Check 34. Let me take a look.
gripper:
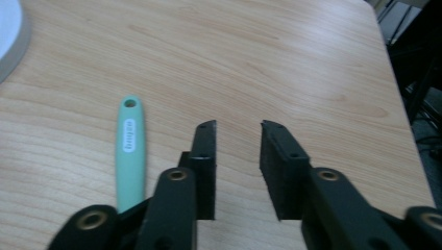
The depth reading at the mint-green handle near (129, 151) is 0.13 m.
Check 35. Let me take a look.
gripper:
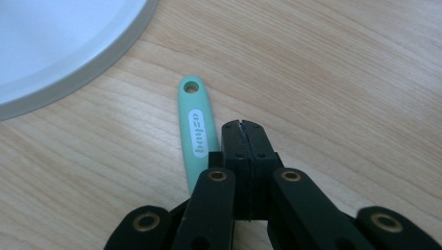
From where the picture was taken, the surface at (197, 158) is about 0.09 m away.
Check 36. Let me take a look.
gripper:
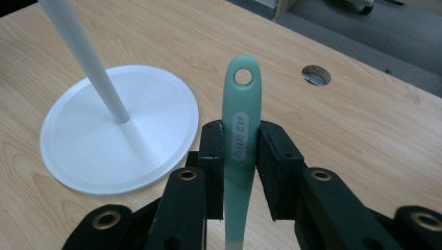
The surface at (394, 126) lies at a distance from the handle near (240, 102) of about 0.34 m.
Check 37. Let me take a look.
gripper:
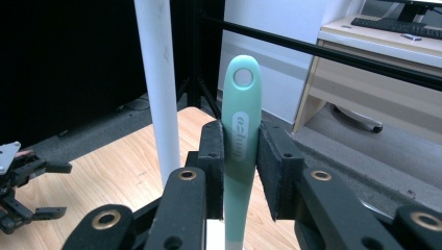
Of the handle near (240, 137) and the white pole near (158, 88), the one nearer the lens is the handle.
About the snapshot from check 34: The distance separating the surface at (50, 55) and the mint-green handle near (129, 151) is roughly 0.11 m.
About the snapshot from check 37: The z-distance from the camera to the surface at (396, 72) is 0.84 m.
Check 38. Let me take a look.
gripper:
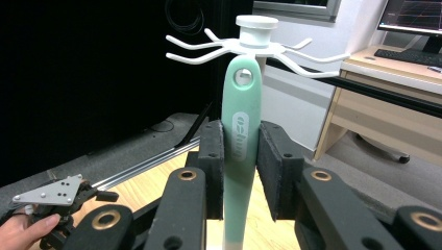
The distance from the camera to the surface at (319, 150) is 1.60 m.
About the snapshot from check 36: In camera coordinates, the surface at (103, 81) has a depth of 0.24 m.
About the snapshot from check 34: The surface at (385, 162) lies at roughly 0.18 m from the camera.
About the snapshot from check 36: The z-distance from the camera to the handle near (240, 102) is 0.09 m.
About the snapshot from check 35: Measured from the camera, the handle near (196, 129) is 0.10 m away.
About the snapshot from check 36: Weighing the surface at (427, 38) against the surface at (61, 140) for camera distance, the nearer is the surface at (61, 140).
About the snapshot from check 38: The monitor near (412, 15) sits 1.28 m from the camera.
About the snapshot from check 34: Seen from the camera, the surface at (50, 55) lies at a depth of 0.17 m.
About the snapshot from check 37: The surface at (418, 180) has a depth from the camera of 1.37 m.
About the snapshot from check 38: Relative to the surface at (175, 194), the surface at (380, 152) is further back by 1.71 m.
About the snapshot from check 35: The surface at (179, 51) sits 0.13 m from the camera.
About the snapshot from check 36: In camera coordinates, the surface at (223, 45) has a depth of 0.41 m.
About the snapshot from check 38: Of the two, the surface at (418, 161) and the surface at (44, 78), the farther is the surface at (418, 161).
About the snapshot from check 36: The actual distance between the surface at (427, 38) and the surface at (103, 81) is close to 1.99 m.
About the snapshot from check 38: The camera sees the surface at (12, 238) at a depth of 0.33 m.
